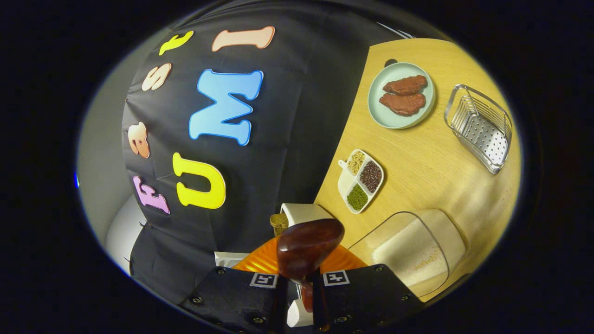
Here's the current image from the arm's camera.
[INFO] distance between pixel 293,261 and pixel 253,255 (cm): 4
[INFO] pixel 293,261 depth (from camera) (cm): 7
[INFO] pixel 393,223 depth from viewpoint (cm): 25
